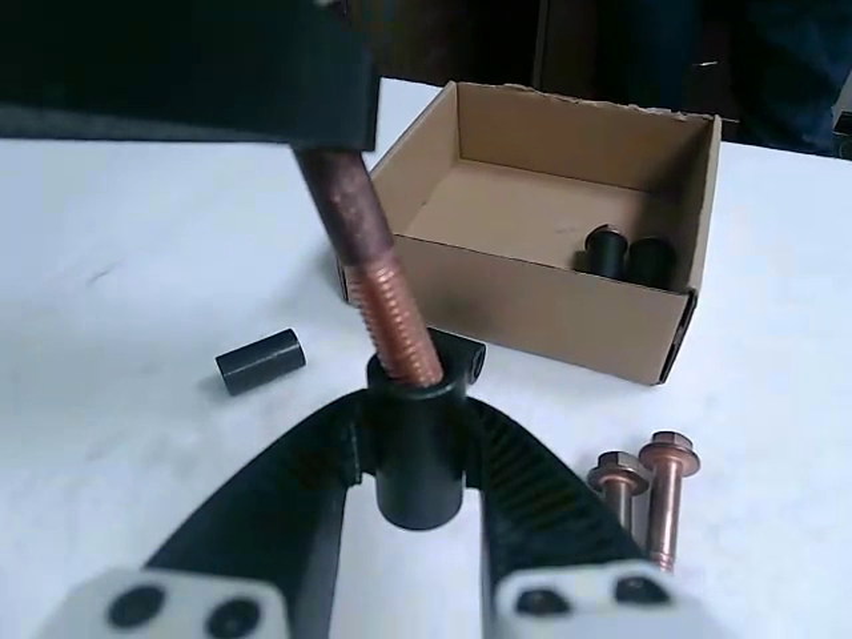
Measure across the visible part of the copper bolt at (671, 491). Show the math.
Actual size ≈ 3.9 cm
Edge pixels: (667, 431), (676, 542)
Apparent size = √((676 - 667)² + (542 - 431)²) = 111 px
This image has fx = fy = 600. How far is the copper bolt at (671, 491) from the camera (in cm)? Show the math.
Distance = focal length × actual size / apparent size = 600 × 3.9 / 111 = 21.1 cm
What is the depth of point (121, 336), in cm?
28.3
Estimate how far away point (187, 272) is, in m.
0.319
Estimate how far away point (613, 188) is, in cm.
36.7
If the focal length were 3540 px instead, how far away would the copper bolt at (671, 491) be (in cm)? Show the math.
Distance = focal length × actual size / apparent size = 3540 × 3.9 / 111 = 124.4 cm
